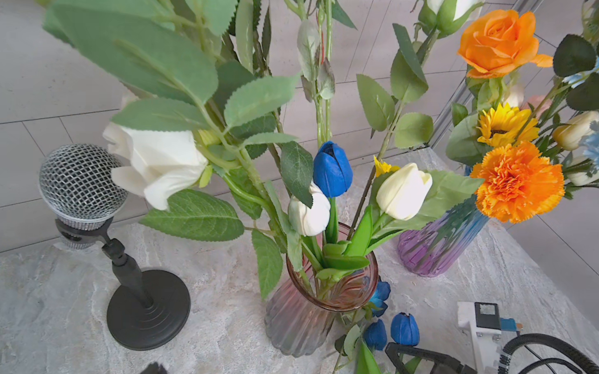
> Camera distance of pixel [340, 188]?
Depth: 22.7 cm.
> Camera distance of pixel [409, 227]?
Depth: 26.3 cm.
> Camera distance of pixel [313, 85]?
Depth: 23.7 cm.
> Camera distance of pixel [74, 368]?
Depth: 34.4 cm.
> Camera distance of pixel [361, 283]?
Depth: 28.1 cm.
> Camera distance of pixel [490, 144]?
Depth: 36.4 cm.
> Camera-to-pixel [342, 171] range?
I'd estimate 21.9 cm.
